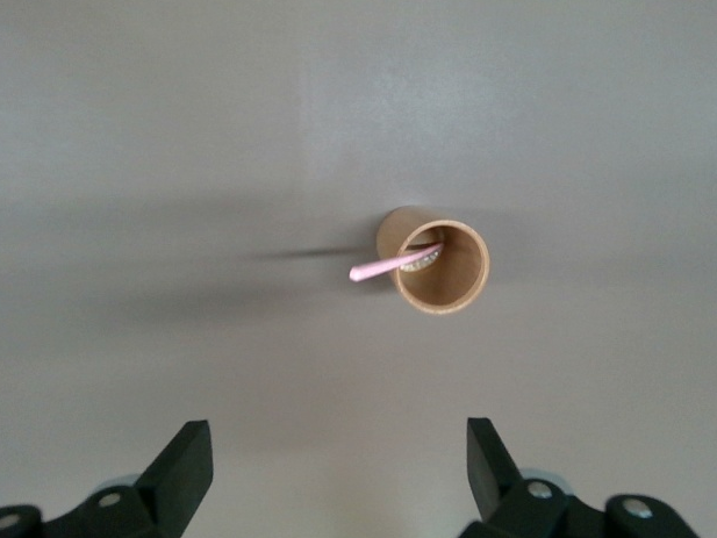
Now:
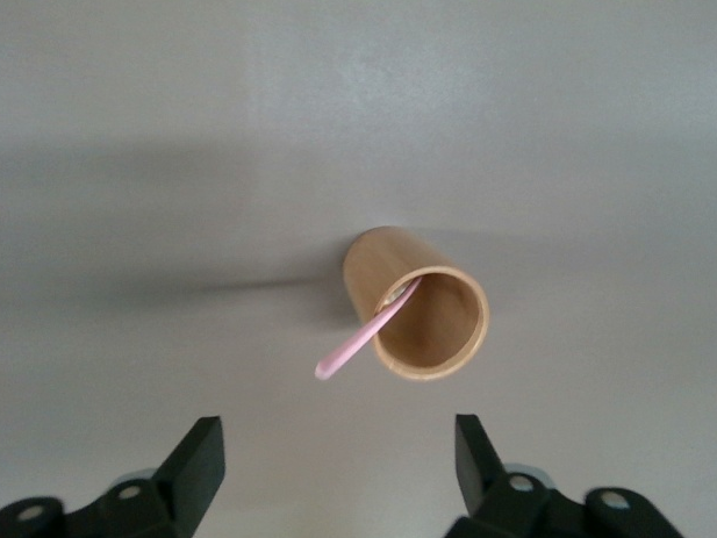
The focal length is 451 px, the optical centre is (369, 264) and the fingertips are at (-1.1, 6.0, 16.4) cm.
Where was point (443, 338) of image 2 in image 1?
[453, 284]
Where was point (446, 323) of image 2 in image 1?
[456, 273]
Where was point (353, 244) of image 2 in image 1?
[384, 219]
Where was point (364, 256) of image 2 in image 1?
[392, 224]
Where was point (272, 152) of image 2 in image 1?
[317, 145]
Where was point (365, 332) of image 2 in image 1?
[387, 261]
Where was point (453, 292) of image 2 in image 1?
[462, 249]
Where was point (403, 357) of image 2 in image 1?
[422, 298]
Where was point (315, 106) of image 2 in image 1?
[352, 108]
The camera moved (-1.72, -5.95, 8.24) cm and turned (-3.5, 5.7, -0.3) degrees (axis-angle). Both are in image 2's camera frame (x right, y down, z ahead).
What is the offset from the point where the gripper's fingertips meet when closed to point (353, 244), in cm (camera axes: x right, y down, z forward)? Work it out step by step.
In image 1: (384, 219)
Lens distortion: small
Corrected for the turn = (384, 219) rotated by (3.5, -5.7, 0.3) degrees = (339, 191)
Shift in y = 191 − 244 = -53 px
Pixels from centre = 191 − 264 = -73 px
Depth = (focal length × move down − pixels from centre × move ahead) ÷ shift = (451 × (-5.95) − (-73) × 8.24) ÷ (-53) = (-2683.45 − (-601.52)) ÷ (-53) = -2081.93 ÷ (-53) = 39.3 cm
Right of the camera = (x − centre x) × depth ÷ focal length = (353 − 369) × 39.3 ÷ 451 = -1.4 cm
Down from the camera = (y − centre y) × depth ÷ focal length = (244 − 264) × 39.3 ÷ 451 = -1.7 cm
From the fingertips = (right, down, depth) − fingertips = (-1.4, -1.7, 39.3) − (-1.1, 6.0, 16.4) = (-0.3, -7.7, 22.9) cm
Would closing now pinch that exact spot? no
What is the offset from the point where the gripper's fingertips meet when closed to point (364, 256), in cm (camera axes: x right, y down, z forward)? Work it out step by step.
In image 1: (392, 224)
Lens distortion: small
Corrected for the turn = (392, 224) rotated by (3.5, -5.7, 0.3) degrees = (347, 196)
Shift in y = 196 − 256 = -60 px
Pixels from centre = 196 − 264 = -68 px
Depth = (focal length × move down − pixels from centre × move ahead) ÷ shift = (451 × (-5.95) − (-68) × 8.24) ÷ (-60) = (-2683.45 − (-560.32)) ÷ (-60) = -2123.13 ÷ (-60) = 35.4 cm
Right of the camera = (x − centre x) × depth ÷ focal length = (364 − 369) × 35.4 ÷ 451 = -0.4 cm
Down from the camera = (y − centre y) × depth ÷ focal length = (256 − 264) × 35.4 ÷ 451 = -0.6 cm
From the fingertips = (right, down, depth) − fingertips = (-0.4, -0.6, 35.4) − (-1.1, 6.0, 16.4) = (0.7, -6.6, 19.0) cm
Would closing now pinch that exact spot? no
